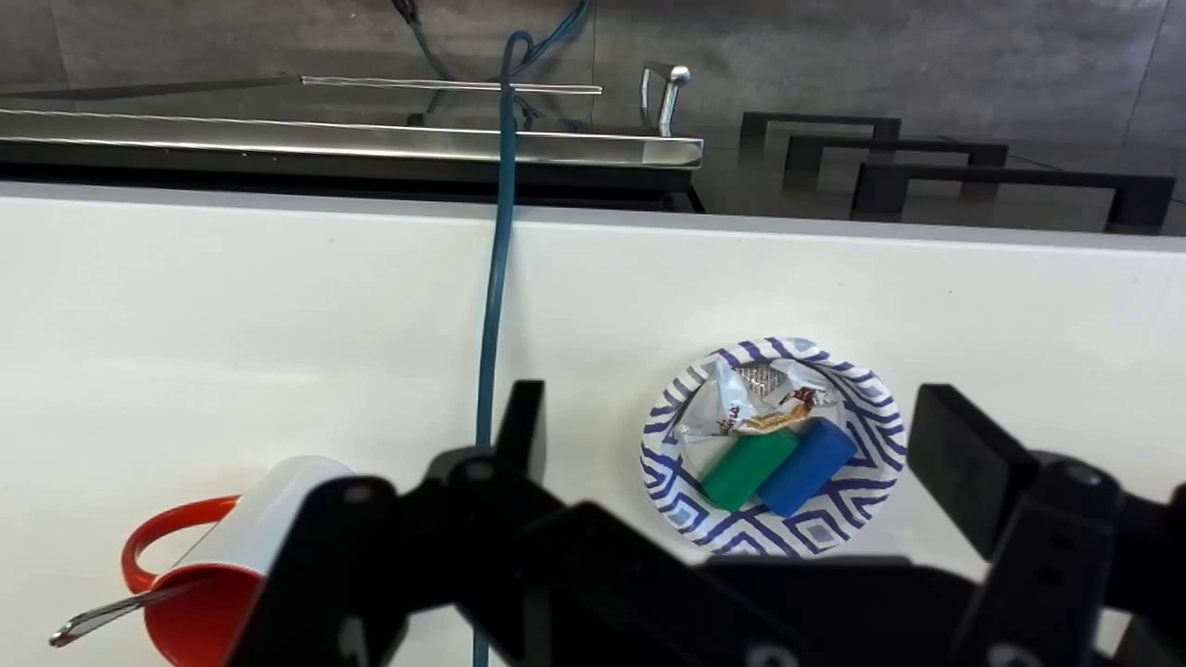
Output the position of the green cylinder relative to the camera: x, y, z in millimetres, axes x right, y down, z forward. (96, 70, 405)
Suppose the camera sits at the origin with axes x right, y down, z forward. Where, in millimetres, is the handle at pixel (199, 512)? (-243, 108, 415)
